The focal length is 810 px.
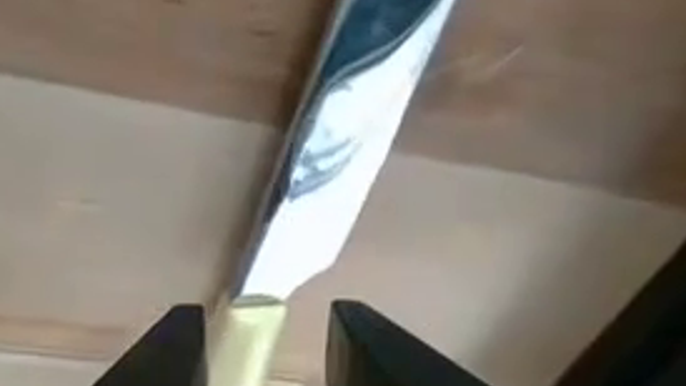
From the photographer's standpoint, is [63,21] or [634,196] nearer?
[63,21]

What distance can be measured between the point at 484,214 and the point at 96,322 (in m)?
0.062

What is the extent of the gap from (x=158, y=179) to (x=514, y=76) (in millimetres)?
48

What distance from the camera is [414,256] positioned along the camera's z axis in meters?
0.130

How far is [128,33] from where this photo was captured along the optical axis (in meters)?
0.093

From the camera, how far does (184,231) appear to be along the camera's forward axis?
0.380 ft

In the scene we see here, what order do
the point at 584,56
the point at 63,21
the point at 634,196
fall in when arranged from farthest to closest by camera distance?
the point at 634,196 > the point at 584,56 > the point at 63,21

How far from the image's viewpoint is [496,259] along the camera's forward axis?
136mm

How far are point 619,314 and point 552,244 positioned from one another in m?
0.027

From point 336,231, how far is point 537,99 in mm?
33

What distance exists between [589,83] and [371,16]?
33mm

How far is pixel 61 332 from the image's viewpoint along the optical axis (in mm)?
124

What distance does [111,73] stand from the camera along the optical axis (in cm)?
9.5

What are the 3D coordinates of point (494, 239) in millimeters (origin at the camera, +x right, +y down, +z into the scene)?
(22, 7, 132)

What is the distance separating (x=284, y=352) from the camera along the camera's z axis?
0.456ft

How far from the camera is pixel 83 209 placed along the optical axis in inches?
4.27

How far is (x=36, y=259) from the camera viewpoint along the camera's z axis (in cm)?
11.2

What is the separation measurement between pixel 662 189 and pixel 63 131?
0.090m

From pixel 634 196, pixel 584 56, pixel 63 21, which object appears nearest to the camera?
pixel 63 21

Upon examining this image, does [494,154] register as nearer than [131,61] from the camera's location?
No

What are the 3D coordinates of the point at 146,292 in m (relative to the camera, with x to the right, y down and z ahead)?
(-0.030, 0.015, 0.122)

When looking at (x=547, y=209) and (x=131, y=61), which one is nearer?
(x=131, y=61)

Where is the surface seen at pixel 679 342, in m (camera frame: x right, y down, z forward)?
(0.054, 0.025, 0.147)
